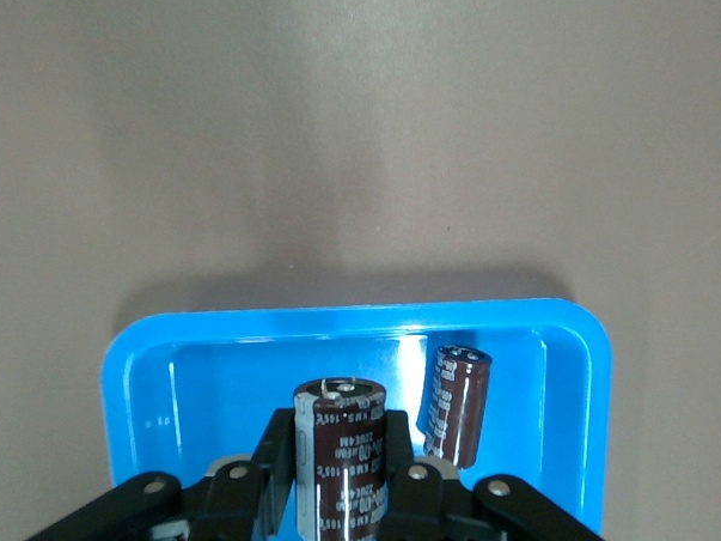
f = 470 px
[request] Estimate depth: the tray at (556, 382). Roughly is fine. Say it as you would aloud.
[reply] Twenty-six centimetres.
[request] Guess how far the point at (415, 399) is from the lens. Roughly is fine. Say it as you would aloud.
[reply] Twenty-seven centimetres.
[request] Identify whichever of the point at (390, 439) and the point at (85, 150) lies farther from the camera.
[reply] The point at (85, 150).
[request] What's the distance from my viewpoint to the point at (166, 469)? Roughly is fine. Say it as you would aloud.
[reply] Twenty-six centimetres.
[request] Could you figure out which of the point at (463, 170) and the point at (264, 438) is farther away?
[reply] The point at (463, 170).
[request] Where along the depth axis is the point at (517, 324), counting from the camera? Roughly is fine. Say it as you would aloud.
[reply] Twenty-three centimetres.
